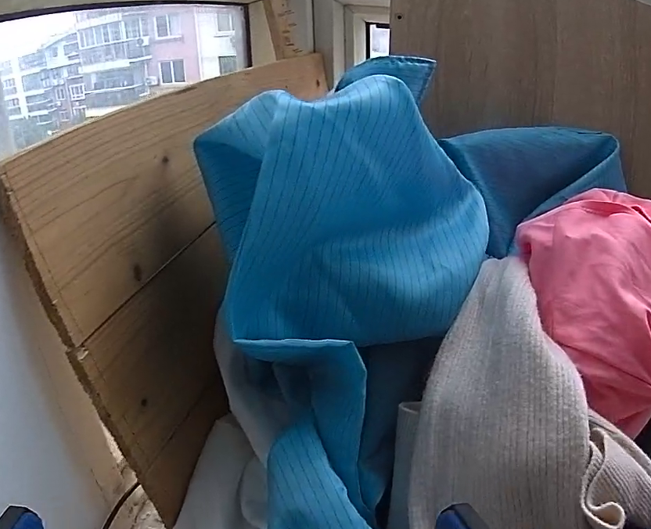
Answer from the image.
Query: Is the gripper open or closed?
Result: The gripper is open, with its two blue tips far apart.
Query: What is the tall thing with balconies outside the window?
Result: Building
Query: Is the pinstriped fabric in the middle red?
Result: No, the pinstriped fabric is blue.
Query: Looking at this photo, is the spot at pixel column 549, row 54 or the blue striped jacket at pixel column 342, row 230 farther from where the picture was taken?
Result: The spot at pixel column 549, row 54
